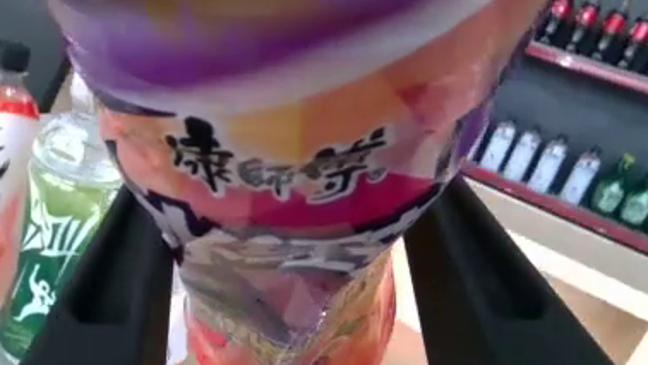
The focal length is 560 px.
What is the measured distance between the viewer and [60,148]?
1.030 ft

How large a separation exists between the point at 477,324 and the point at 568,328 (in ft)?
0.039

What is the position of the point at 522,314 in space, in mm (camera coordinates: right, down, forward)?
(28, 19, 85)

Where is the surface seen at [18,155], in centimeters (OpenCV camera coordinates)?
(-21.4, -1.9, 36.8)

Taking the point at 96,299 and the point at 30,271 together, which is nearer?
the point at 96,299

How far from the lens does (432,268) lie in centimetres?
10.2

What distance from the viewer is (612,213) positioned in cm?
158.9

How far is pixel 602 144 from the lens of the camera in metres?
1.671

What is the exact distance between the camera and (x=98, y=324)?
2.99 inches

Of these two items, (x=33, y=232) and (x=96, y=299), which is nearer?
(x=96, y=299)

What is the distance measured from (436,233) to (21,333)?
345mm

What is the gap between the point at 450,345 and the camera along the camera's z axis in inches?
3.64

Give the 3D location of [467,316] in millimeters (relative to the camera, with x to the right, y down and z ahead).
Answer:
(20, 20, 86)

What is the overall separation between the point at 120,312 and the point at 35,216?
0.959 ft

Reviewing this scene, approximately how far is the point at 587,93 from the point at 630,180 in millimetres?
264

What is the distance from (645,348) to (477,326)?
0.457m

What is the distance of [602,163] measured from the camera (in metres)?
1.663

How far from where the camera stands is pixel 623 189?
1569mm

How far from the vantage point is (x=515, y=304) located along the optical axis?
0.286 ft

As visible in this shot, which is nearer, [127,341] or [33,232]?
[127,341]

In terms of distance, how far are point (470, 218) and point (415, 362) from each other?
1.695ft
